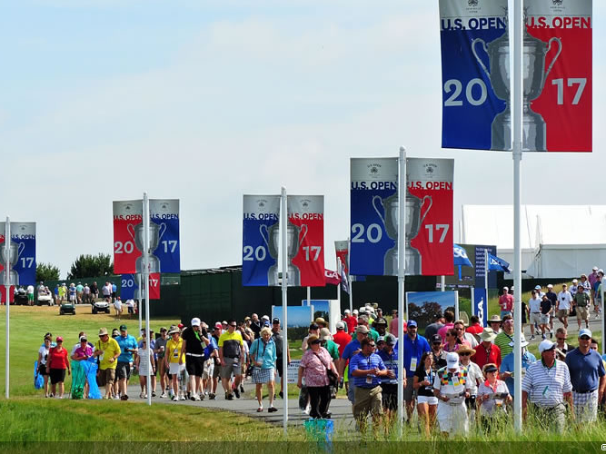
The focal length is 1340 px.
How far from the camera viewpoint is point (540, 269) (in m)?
71.4

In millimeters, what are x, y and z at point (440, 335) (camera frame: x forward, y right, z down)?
(22387, 2294, 1816)

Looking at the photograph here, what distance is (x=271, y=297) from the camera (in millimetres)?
59431

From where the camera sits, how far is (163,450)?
60.4 feet

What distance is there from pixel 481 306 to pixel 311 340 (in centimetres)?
1557

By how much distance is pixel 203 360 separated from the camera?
30957 mm

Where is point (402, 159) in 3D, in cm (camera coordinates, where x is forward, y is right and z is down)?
(2071, 153, -105)

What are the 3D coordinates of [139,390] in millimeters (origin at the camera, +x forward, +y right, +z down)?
(36228, -4430, 4443)

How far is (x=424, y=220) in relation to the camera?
20.7 m

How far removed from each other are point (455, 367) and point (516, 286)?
3098mm

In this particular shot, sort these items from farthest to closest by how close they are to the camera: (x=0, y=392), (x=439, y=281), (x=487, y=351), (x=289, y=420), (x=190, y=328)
1. (x=439, y=281)
2. (x=0, y=392)
3. (x=190, y=328)
4. (x=289, y=420)
5. (x=487, y=351)

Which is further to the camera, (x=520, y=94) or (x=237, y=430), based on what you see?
(x=237, y=430)

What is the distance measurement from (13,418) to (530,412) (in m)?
13.6

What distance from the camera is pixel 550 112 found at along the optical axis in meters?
15.4

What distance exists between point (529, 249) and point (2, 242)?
4262cm

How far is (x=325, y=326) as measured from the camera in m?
26.3

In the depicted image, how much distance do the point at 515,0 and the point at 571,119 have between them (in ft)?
5.23

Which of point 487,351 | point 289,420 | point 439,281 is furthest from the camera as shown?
point 439,281

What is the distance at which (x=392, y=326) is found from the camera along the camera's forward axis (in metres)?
26.4

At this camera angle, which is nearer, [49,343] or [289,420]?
[289,420]

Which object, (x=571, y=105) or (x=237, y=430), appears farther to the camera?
(x=237, y=430)

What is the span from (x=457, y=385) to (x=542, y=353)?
1.79 meters

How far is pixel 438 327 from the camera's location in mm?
23997
